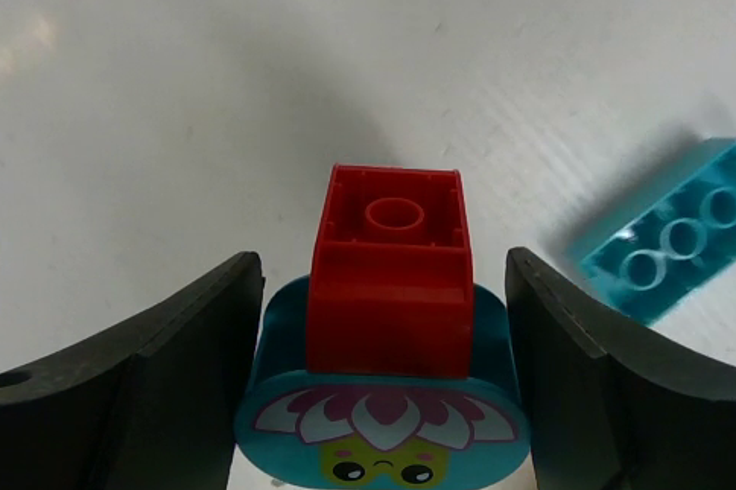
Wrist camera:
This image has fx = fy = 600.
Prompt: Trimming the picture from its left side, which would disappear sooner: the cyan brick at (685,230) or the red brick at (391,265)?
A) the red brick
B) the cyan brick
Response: A)

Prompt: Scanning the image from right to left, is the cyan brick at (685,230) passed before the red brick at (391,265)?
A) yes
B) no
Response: A)

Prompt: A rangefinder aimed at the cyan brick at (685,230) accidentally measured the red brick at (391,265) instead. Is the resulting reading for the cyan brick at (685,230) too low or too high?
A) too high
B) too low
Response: B)

